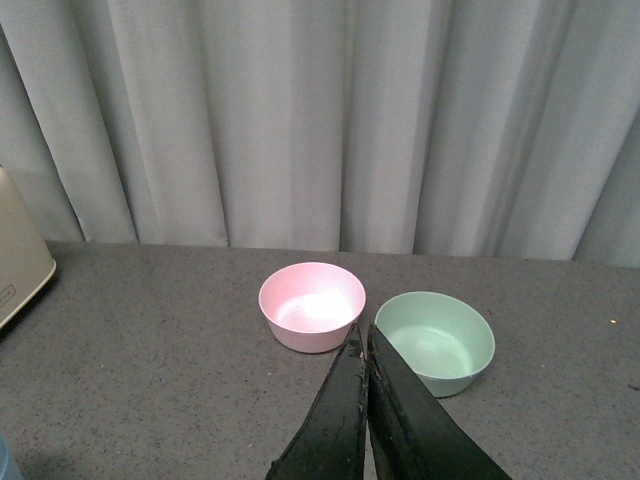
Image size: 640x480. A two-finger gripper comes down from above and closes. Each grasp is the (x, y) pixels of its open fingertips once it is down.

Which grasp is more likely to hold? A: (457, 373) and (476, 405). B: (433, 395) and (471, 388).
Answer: A

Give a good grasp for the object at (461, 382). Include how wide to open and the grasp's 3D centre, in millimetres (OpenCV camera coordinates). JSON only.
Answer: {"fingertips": [[442, 375], [463, 408]], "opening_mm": 39, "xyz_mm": [125, 139, 375]}

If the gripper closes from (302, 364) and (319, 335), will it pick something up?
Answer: Yes

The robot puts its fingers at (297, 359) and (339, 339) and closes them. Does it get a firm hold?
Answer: No

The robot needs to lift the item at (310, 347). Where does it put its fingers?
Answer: [[277, 358], [295, 324]]

